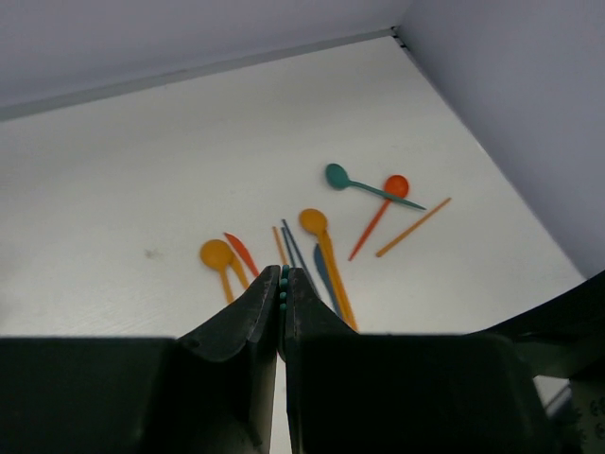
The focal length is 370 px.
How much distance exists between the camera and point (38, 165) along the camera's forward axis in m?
0.479

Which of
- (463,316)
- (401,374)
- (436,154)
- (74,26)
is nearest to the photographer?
(401,374)

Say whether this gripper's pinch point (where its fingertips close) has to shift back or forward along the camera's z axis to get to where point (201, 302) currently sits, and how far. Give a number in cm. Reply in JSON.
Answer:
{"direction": "forward", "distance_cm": 31.0}

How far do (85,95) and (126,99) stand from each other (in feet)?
0.185

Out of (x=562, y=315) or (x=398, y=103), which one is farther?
(x=398, y=103)

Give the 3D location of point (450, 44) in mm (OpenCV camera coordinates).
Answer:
(301, -373, 726)

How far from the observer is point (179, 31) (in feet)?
1.787

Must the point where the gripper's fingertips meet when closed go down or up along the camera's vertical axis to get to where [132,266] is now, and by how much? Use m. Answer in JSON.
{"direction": "down", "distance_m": 0.025}

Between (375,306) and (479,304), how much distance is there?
174 millimetres

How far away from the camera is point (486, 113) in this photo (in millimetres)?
720

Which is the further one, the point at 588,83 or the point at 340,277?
the point at 588,83

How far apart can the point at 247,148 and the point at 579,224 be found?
599mm

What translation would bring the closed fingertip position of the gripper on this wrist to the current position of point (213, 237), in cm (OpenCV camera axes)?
(-11.0, -1.0, 34.8)

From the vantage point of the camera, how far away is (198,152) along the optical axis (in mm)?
546

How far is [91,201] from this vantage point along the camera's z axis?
47.6 centimetres

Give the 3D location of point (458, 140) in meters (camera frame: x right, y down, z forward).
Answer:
(0.300, -0.174, 0.695)

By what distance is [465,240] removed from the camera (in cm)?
60.1

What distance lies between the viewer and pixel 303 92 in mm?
647

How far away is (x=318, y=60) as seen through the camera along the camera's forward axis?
2.268ft

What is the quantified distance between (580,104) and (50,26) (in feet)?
2.523

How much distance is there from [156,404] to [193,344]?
34mm

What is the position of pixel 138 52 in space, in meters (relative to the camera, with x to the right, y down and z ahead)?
(-0.237, -0.266, 0.540)

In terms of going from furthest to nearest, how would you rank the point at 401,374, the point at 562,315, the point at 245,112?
the point at 245,112 → the point at 562,315 → the point at 401,374

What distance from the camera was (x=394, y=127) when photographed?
667 millimetres

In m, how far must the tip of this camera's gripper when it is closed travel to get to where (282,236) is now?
0.375

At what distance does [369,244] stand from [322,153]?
0.549ft

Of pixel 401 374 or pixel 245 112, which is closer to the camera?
pixel 401 374
